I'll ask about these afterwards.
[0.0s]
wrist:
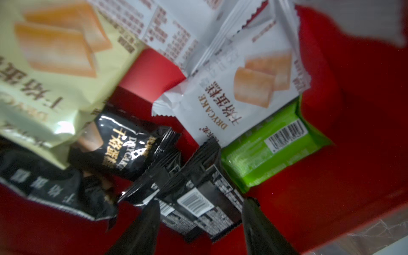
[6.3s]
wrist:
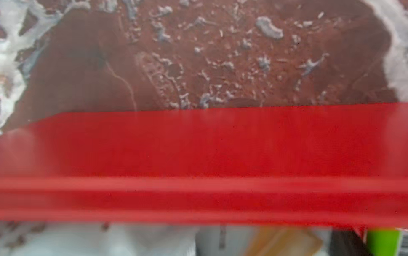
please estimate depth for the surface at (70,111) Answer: 5.0 inches
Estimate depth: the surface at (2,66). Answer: 5.1 inches
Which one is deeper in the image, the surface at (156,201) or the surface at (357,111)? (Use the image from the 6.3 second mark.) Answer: the surface at (357,111)
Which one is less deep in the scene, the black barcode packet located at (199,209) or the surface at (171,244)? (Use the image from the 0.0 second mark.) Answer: the black barcode packet located at (199,209)
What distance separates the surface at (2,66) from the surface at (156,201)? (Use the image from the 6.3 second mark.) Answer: 4.3 inches
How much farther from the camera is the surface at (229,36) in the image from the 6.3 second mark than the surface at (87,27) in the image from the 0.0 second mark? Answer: 1.5 inches
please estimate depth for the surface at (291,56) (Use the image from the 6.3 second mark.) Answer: 3.7 inches
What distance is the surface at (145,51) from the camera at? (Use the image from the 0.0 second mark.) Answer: 3.2 inches
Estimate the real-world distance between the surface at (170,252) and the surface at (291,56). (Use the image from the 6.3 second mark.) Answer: 2.7 inches
